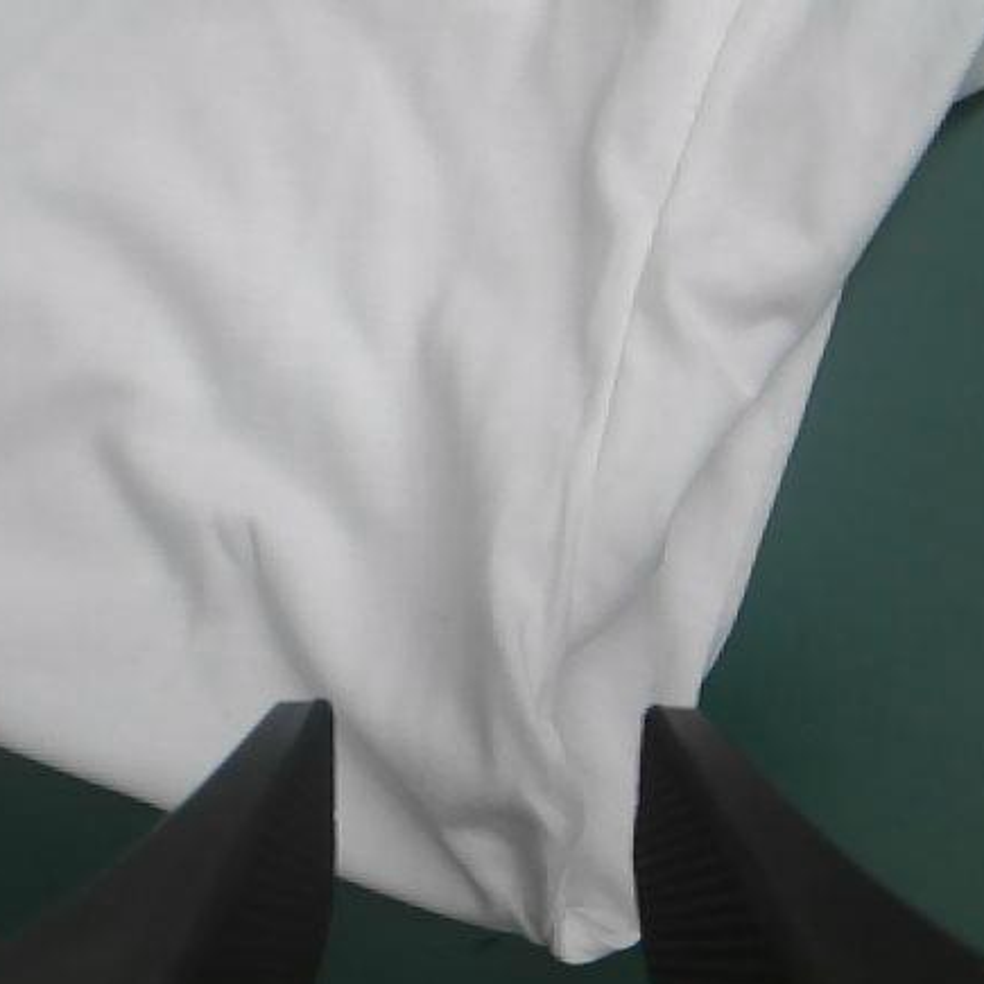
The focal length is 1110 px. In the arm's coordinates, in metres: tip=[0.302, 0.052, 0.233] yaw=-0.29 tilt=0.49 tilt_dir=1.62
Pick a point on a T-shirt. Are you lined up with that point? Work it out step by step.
T-shirt: pixel (231, 356)
Going straight down, the gripper lands at: (580, 689)
Offset right in the image ≈ -0.093 m
Offset up in the image ≈ 0.083 m
Image right, in the arm's axes = (cos(yaw), sin(yaw)) = (cos(-0.29), sin(-0.29)) = (0.958, -0.286)
Image up, in the arm's axes = (-sin(yaw), cos(yaw)) = (0.286, 0.958)
Move = offset right × image right + offset up × image up = -0.093 × (0.958, -0.286) + 0.083 × (0.286, 0.958) = (-0.065, 0.106) m
Goal = tip + move = (0.302, 0.052) + (-0.065, 0.106) = (0.237, 0.158) m
Distance to move = √((-0.065)² + 0.106²) = 0.124 m
Lined up (within 0.02 m)? 0.124 ≥ 0.02, so no
